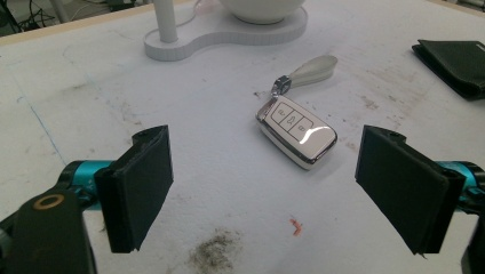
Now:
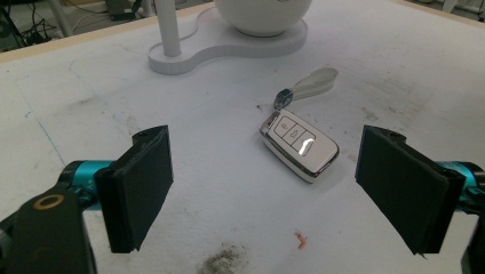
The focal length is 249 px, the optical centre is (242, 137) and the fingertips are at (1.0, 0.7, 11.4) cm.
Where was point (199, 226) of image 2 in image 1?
[193, 212]
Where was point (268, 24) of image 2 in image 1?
[267, 10]
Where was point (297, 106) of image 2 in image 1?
[295, 94]
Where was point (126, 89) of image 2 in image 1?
[121, 75]
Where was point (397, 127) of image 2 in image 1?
[397, 116]
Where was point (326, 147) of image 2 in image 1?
[324, 134]
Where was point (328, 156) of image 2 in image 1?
[326, 143]
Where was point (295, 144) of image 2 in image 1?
[292, 130]
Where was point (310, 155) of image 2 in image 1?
[307, 142]
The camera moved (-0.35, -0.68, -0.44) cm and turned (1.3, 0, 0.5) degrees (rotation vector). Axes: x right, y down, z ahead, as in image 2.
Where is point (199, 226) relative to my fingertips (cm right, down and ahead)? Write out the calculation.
Match in image 1: (193, 212)
Lens distortion: small
With the camera's turn undone = (193, 212) rotated by (-1.3, 0, -0.5) degrees = (193, 219)
Disparity in y = 219 - 226 = -7 px, too small to triangulate
Depth by eye ≈ 16.7 cm
Right of the camera = (x - centre x) * depth / focal length = (199 - 242) * 16.7 / 249 = -2.9 cm
Down from the camera = (y - centre y) * depth / focal length = (226 - 137) * 16.7 / 249 = 6.0 cm
Offset = (right, down, depth) - fingertips = (-2.9, 6.0, 16.7) - (1.0, 0.7, 11.4) = (-3.9, 5.3, 5.3) cm
Would the fingertips close on that exact spot? no
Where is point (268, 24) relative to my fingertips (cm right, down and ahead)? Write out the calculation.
Match in image 1: (267, 10)
Lens distortion: small
With the camera's turn undone = (267, 10) rotated by (-1.3, 0, -0.5) degrees = (266, 17)
Disparity in y = 17 - 24 = -7 px, too small to triangulate
Depth by eye ≈ 31.2 cm
Right of the camera = (x - centre x) * depth / focal length = (268 - 242) * 31.2 / 249 = 3.3 cm
Down from the camera = (y - centre y) * depth / focal length = (24 - 137) * 31.2 / 249 = -14.2 cm
Offset = (right, down, depth) - fingertips = (3.3, -14.2, 31.2) - (1.0, 0.7, 11.4) = (2.3, -14.9, 19.8) cm
Would the fingertips close on that exact spot? no
